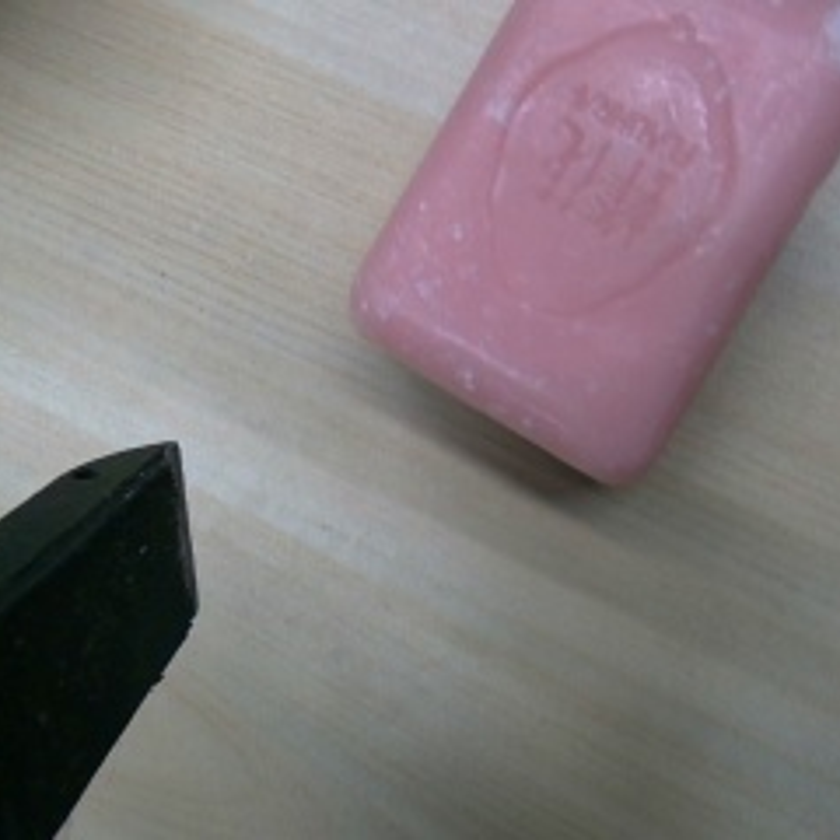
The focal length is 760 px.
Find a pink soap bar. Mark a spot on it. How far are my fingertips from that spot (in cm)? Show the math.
Where the fingertips would meet: at (552, 463), depth ≈ 11.2 cm
Pink soap bar: at (656, 117), depth ≈ 10.5 cm
Ahead = object depth - fingertip depth = 10.5 - 11.2 = -0.7 cm
Right of the fingertips ≈ 1.4 cm
Down from the fingertips ≈ -4.8 cm
Distance = sqrt(ahead^2 + right^2 + down^2) = sqrt((-0.7)^2 + 1.4^2 + (-4.8)^2) = 5.0 cm
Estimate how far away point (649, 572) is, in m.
0.136
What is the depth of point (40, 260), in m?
0.149
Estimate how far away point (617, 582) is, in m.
0.137
